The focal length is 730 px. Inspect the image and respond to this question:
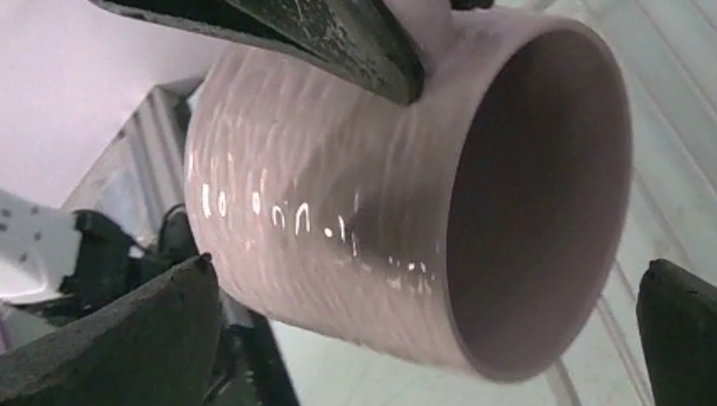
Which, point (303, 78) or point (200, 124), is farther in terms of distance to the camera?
point (200, 124)

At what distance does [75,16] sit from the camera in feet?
2.598

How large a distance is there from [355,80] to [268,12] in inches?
0.93

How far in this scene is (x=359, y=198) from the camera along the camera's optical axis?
15.5 cm

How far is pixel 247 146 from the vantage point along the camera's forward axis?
177 mm

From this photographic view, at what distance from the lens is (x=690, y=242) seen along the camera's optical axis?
37.3cm

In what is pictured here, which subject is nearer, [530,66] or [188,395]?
[188,395]

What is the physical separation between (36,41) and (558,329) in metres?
0.750

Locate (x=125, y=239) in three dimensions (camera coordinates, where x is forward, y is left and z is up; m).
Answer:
(0.617, 0.187, -0.029)

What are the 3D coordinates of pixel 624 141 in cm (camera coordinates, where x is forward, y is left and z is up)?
(19.4, -7.4, 1.7)

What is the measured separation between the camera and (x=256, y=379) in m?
0.583

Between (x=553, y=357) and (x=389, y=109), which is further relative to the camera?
(x=553, y=357)

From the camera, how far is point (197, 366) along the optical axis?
0.137 m

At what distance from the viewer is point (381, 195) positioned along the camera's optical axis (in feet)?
0.494

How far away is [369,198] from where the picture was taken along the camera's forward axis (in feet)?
0.501

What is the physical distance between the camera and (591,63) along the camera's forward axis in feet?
0.603

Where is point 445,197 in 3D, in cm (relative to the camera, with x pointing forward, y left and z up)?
(14.1, -1.7, 0.1)

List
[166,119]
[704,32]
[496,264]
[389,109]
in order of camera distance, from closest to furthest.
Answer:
1. [389,109]
2. [496,264]
3. [704,32]
4. [166,119]

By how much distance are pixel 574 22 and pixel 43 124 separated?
80.5 cm

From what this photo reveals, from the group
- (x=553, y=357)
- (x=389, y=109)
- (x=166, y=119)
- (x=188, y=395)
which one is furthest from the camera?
(x=166, y=119)

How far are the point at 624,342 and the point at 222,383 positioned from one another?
1.146 feet

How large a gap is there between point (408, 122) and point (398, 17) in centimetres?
2.1

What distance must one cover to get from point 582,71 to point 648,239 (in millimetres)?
233
